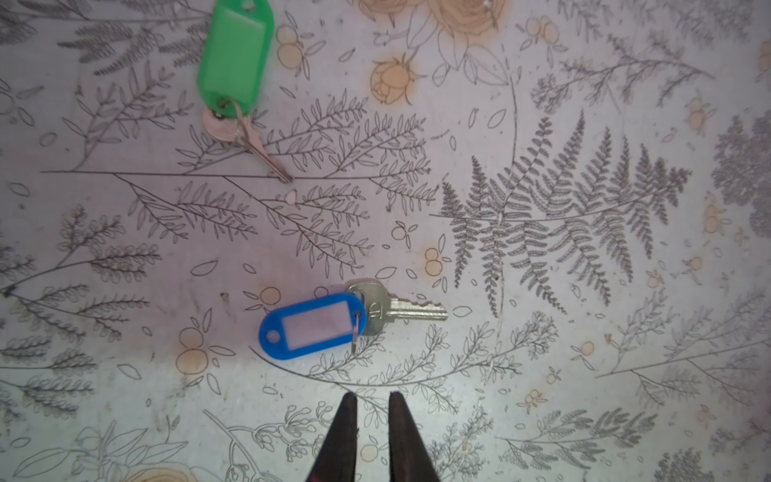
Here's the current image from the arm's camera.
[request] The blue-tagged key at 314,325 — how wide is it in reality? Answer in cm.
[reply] 2.2 cm
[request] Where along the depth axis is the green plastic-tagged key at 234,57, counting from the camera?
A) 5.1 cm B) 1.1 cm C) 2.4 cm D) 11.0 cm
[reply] D)
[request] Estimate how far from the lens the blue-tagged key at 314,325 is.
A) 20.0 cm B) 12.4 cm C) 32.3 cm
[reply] B)
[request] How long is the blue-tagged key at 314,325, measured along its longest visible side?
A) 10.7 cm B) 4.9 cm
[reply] B)
